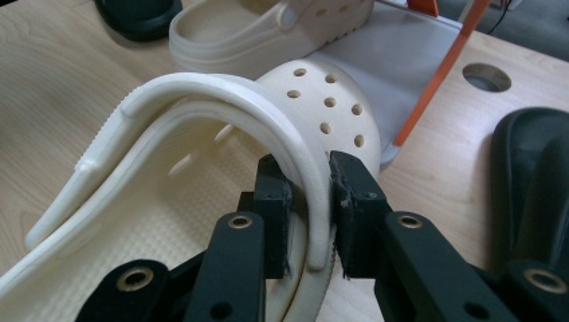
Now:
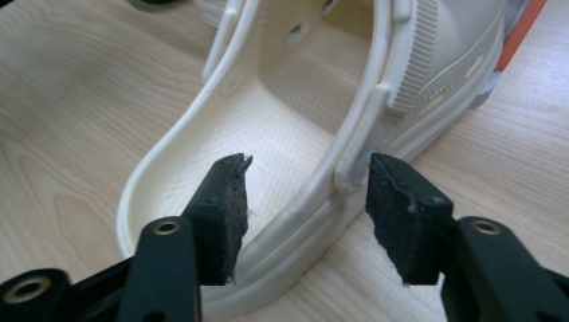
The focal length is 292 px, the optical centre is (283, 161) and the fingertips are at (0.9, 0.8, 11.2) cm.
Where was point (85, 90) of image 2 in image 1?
[58, 115]
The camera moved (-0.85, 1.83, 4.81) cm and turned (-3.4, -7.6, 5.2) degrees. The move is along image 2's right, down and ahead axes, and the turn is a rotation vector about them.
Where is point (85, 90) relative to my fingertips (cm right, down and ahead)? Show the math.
Match in image 1: (58, 115)
Lens distortion: small
Corrected for the turn = (58, 115) rotated by (3.4, 7.6, -5.2) degrees = (109, 119)
Parallax in y = 119 - 90 = 29 px
Pixels from centre = 119 - 161 = -42 px
Depth = (focal length × move down - pixels from centre × move ahead) / parallax = (292 × 1.83 - (-42) × 4.81) / 29 = (534.36 - (-202.02)) / 29 = 736.38 / 29 = 25.4 cm
Right of the camera ≈ -17.4 cm
Down from the camera ≈ -6.3 cm
From the fingertips = (right, down, depth) - fingertips = (-17.4, -6.3, 25.4) - (0.9, 0.8, 11.2) = (-18.3, -7.1, 14.2) cm
Between the fingers? no
